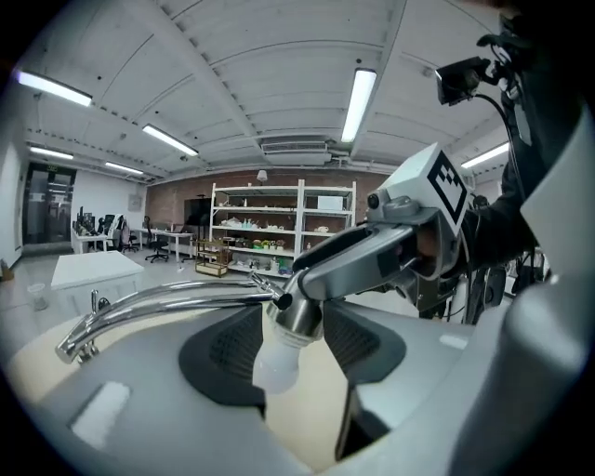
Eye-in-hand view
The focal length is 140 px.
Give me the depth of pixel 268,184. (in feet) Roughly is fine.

Depth: 11 feet.

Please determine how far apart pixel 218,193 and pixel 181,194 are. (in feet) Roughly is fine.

approx 6 feet

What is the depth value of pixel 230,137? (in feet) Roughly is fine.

That's 8 feet.

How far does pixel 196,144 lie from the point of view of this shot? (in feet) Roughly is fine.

Looks like 8 feet.

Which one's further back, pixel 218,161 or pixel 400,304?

Pixel 218,161 is farther.

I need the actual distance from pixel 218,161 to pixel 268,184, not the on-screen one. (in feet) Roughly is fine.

Just about 6 feet.

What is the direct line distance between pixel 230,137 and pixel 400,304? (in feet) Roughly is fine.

Around 15 feet, point to point.

